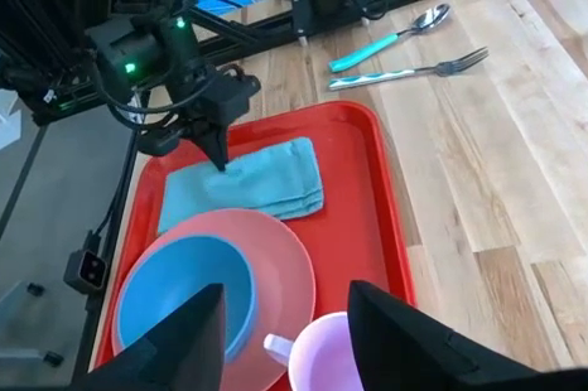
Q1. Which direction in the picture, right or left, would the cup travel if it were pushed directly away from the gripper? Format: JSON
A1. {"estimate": "right"}

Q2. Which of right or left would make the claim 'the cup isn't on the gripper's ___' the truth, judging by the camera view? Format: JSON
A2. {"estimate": "left"}

